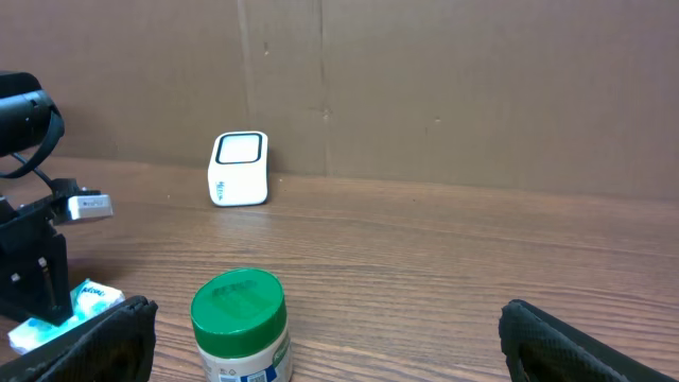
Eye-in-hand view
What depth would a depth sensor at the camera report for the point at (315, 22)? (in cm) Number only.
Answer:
55.3
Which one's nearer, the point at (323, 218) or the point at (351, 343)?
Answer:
point at (351, 343)
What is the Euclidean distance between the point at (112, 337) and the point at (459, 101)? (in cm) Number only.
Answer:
56.4
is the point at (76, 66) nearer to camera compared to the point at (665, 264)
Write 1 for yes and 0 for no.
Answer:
0
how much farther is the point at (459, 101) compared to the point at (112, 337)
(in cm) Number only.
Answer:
47.5
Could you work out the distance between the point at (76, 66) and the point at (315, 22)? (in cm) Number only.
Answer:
52.1
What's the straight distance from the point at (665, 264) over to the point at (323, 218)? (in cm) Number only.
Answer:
42.3
